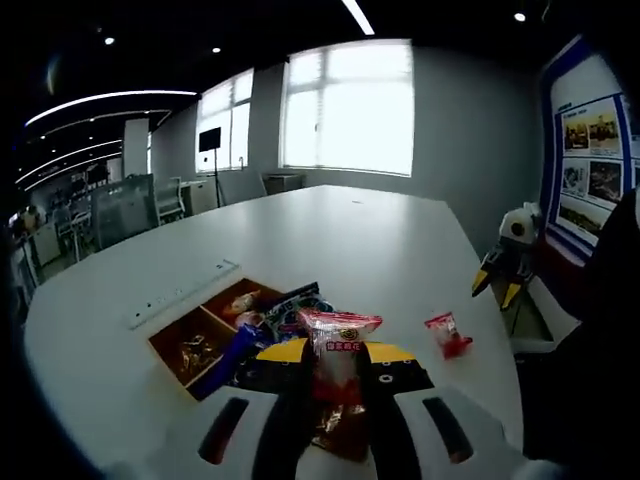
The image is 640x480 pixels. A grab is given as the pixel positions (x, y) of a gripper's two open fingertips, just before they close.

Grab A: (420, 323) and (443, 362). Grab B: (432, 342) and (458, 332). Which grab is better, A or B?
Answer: B

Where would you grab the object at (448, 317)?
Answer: [[431, 342], [457, 328]]

